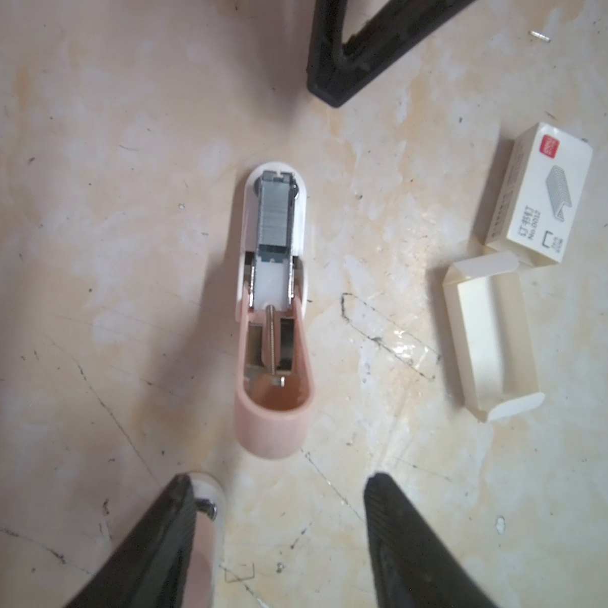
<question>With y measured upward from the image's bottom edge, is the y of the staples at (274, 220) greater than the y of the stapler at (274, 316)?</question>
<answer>yes</answer>
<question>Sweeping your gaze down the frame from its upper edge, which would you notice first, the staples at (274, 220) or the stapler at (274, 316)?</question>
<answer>the staples</answer>
